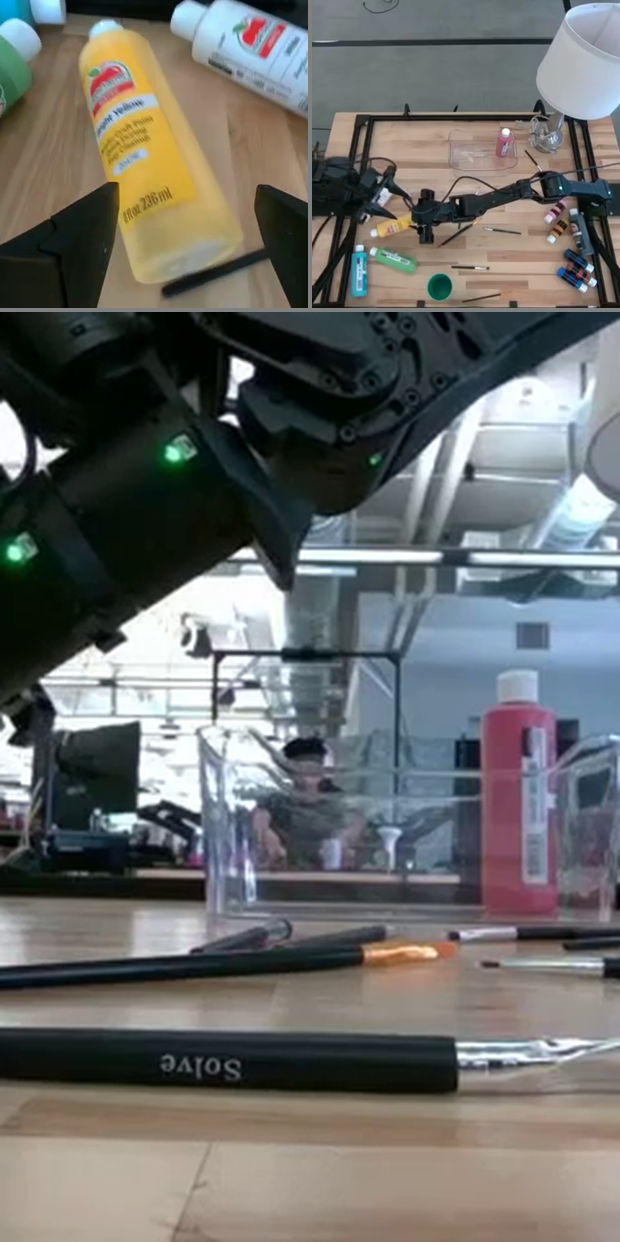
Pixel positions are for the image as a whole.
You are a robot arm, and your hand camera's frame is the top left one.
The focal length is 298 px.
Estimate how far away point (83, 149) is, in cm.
18.3
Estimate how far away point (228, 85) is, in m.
0.228
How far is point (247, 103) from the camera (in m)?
0.218
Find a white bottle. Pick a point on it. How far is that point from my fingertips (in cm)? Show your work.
Where the fingertips would meet: at (188, 195), depth ≈ 10.9 cm
White bottle: at (293, 66), depth ≈ 18.7 cm
Ahead = object depth - fingertip depth = 18.7 - 10.9 = 7.8 cm
Right of the fingertips ≈ 7.4 cm
Down from the fingertips ≈ -6.8 cm
Total distance = √(ahead² + right² + down²) = √(7.8² + 7.4² + (-6.8)²) = 12.7 cm
